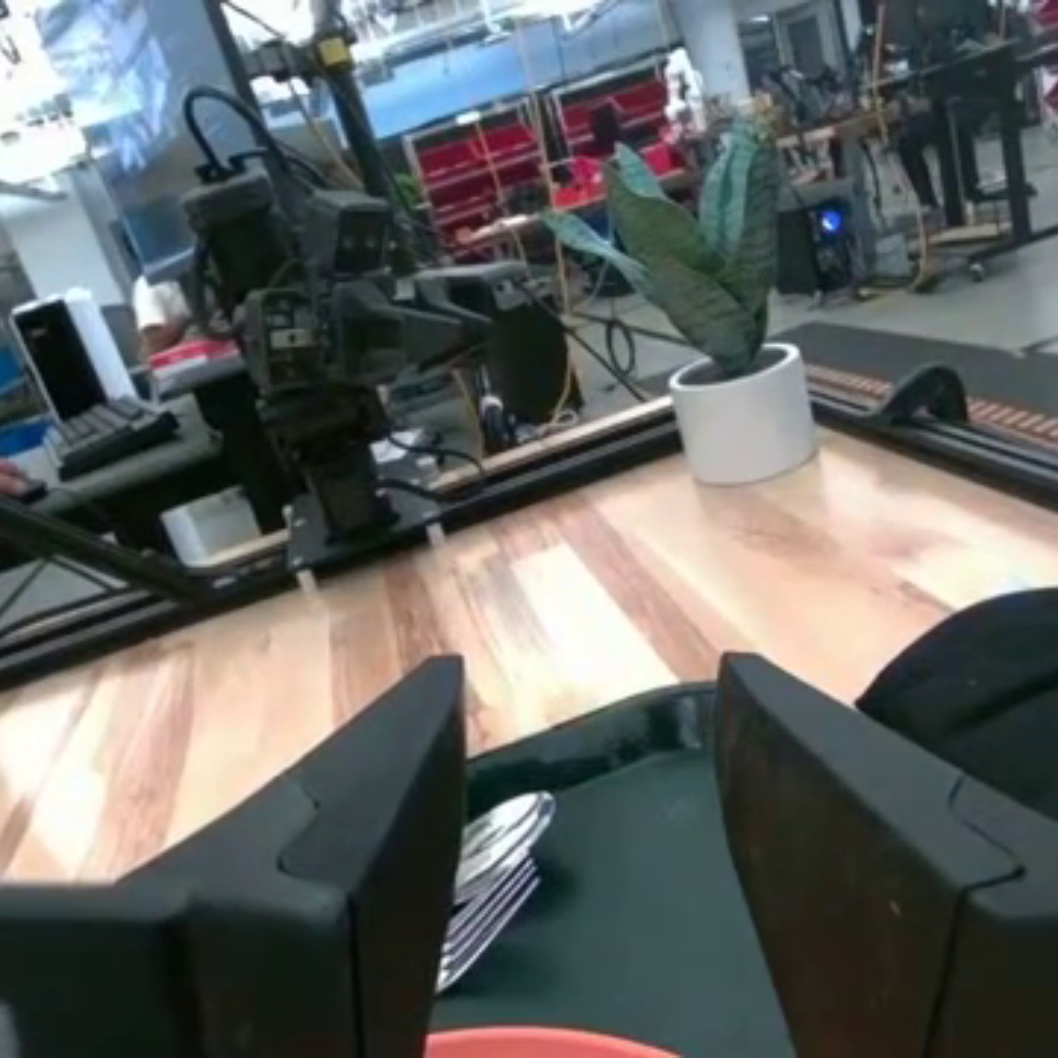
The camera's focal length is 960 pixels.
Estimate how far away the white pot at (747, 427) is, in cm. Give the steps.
Actual size ≈ 9.2 cm
Edges: (679, 431), (808, 402)
Size in pixels = √((808 - 679)² + (431 - 402)²) = 132 px
Distance from the camera = focal length · actual size / size in pixels = 960 · 9.2 / 132 = 66.9 cm
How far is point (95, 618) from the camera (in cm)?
77.8
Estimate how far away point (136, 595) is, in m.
0.79
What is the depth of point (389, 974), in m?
0.07
